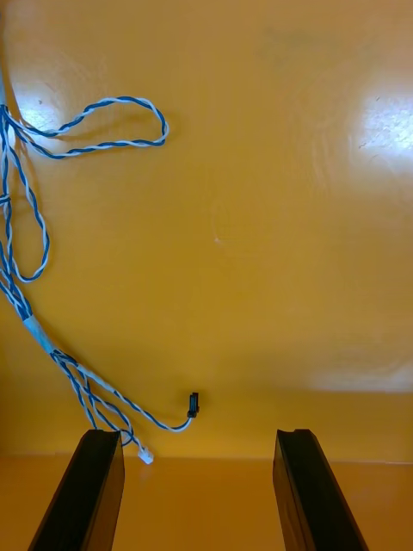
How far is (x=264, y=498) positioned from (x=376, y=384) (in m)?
0.082

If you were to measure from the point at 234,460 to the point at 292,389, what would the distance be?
5.4cm

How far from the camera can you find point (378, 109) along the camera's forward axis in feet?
0.457

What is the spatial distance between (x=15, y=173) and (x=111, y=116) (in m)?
0.049

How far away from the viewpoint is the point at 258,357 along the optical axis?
0.563 ft

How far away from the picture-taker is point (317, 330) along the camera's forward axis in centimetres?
16.8

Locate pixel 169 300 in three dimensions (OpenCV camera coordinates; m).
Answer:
(-0.014, 0.012, 0.163)

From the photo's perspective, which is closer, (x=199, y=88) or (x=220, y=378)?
(x=199, y=88)

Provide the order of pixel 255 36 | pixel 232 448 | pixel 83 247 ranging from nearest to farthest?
pixel 255 36 → pixel 83 247 → pixel 232 448

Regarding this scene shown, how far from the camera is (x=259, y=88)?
5.38 inches

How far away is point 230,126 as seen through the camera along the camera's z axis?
141 millimetres

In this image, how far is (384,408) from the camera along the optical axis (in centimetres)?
18.1

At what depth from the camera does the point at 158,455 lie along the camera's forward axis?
0.189m

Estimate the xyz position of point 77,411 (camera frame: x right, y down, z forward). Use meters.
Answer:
(-0.065, 0.073, 0.181)

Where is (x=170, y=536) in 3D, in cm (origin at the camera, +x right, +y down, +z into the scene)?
(-1.3, 11.9, 15.2)

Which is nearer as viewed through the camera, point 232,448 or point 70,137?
point 70,137

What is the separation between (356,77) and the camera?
13.6 cm

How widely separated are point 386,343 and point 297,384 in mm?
49

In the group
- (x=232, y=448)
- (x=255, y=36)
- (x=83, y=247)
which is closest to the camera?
(x=255, y=36)

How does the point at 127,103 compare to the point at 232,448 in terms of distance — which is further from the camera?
the point at 232,448

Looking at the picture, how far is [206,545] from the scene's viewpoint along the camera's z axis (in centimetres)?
14.9

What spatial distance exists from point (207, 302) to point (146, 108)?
0.089m

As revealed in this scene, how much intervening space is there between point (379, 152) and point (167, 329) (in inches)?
4.87
